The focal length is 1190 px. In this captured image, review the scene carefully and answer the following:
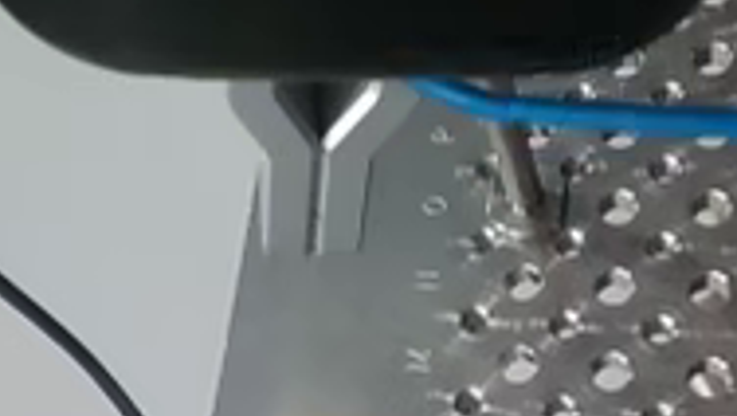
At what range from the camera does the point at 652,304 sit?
0.916ft

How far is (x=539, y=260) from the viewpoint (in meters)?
0.290

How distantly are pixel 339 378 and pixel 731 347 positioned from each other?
0.087 m

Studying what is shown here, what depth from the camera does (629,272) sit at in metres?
0.283

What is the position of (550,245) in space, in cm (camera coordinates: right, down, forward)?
(4.3, 0.9, 29.1)

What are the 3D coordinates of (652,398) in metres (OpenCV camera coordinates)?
(0.061, 0.041, 0.271)

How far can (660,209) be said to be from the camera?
0.288 m

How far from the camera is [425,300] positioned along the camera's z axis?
292 millimetres

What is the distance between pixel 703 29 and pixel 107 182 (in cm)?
82.3

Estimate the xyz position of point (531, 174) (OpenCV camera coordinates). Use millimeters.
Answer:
(37, -8, 282)

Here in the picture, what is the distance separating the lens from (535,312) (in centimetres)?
28.5

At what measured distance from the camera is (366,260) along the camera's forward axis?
30.0 centimetres

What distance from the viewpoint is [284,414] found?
28.8 centimetres

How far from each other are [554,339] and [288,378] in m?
0.064

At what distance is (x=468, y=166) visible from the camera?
0.305 m

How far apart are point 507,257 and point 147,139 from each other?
83.1 cm
